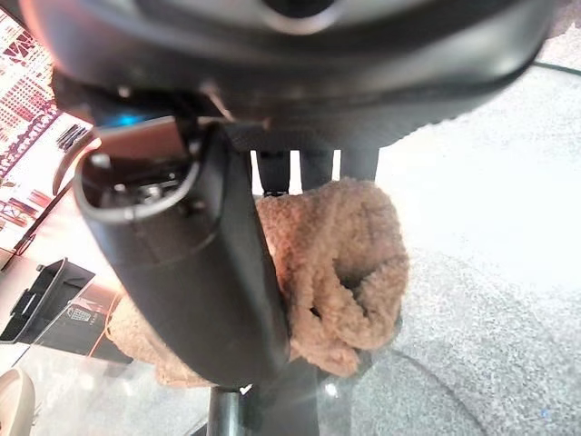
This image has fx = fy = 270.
The segment joining the surface at (x=389, y=70) and the surface at (x=281, y=88) has a length of 2.0cm.
Measured from the camera, the surface at (x=208, y=37) is 4.5cm away.
Measured from the camera, the surface at (x=281, y=88) is 5.2cm away.
Seen from the camera, the surface at (x=98, y=76) lies at a depth of 4.8cm.
The surface at (x=327, y=314) sits 7.8cm from the camera.
From the camera's viewpoint, the farther of the surface at (x=191, y=359) and the surface at (x=553, y=48) is the surface at (x=553, y=48).
